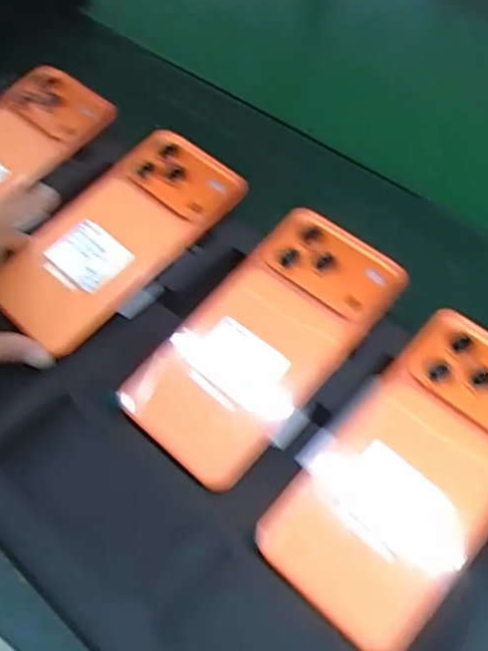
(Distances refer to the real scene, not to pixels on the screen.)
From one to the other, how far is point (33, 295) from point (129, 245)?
0.07m

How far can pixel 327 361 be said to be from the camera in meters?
0.32

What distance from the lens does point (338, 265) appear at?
333 mm

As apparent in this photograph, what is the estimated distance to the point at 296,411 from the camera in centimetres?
31.1

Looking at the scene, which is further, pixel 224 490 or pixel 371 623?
pixel 224 490

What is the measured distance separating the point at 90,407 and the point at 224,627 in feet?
0.43

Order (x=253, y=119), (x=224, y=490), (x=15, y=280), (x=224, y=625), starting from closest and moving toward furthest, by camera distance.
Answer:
(x=224, y=625) < (x=224, y=490) < (x=15, y=280) < (x=253, y=119)

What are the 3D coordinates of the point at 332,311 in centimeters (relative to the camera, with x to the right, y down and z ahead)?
(4.9, -0.8, 32.2)

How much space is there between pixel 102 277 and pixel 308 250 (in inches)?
4.89

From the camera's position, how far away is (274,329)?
12.71 inches

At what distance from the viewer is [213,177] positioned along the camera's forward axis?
1.227ft

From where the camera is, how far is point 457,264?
1.287ft

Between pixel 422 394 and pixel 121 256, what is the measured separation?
0.19 metres

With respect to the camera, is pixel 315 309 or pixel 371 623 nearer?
pixel 371 623

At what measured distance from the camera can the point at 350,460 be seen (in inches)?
11.54

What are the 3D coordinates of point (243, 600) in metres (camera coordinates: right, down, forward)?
(0.000, 0.122, 0.255)

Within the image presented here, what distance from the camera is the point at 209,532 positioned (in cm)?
27.2

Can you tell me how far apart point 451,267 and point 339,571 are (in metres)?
0.22

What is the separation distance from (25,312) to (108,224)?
0.07 m

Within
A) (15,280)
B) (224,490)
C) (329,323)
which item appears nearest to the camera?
(224,490)

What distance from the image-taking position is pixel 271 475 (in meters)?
0.30

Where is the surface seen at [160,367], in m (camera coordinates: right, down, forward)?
(-0.046, 0.023, 0.319)
